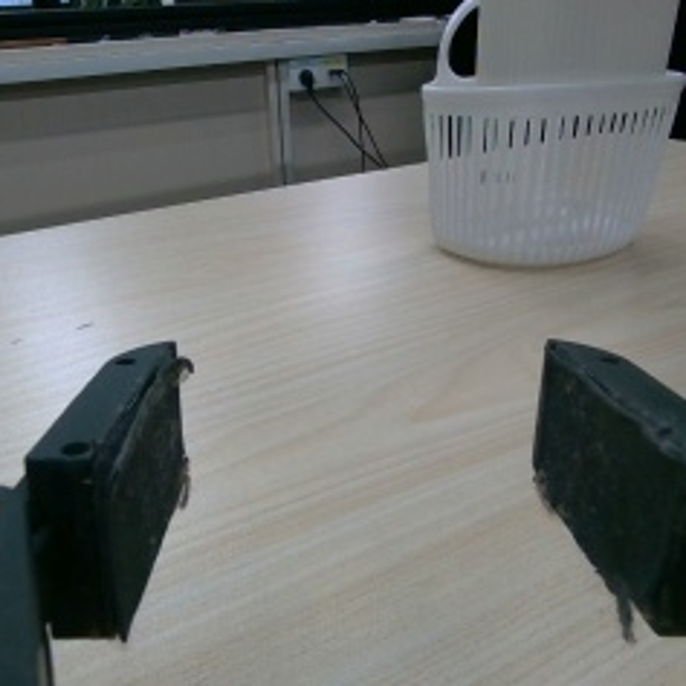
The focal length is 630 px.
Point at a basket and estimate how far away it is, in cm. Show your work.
Position in the image: (545, 151)
Edge pixels: (426, 138), (656, 182)
Span in the image = √((656 - 426)² + (182 - 138)²) = 234 px
True span ≈ 12.8 cm
Distance from the camera = focal length × true span / span in the image = 630 × 12.8 / 234 = 34.5 cm
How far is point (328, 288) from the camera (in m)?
0.348
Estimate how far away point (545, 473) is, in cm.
10.9
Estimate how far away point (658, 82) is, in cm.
31.0
